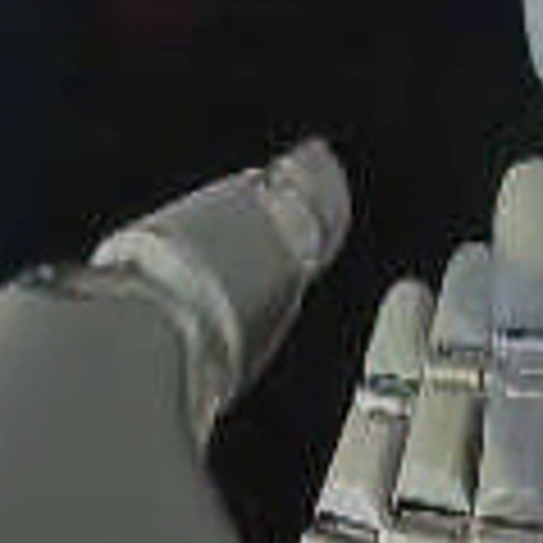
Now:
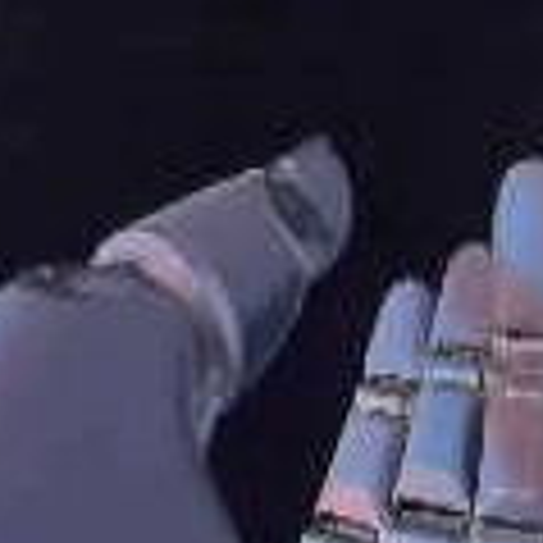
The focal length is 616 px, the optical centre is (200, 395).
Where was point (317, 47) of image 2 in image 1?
[329, 23]
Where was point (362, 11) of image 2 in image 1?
out of view
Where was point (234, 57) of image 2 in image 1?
[247, 33]
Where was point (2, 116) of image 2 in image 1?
[15, 94]
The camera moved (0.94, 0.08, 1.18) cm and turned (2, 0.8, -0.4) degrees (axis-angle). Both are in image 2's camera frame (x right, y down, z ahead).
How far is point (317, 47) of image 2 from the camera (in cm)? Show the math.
In image 1: (329, 23)
Lens distortion: too large to triangulate
Depth by eye ≈ 81.5 cm
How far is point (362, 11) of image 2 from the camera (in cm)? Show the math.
In image 1: out of view, so can't triangulate
Depth by eye ≈ 80.7 cm
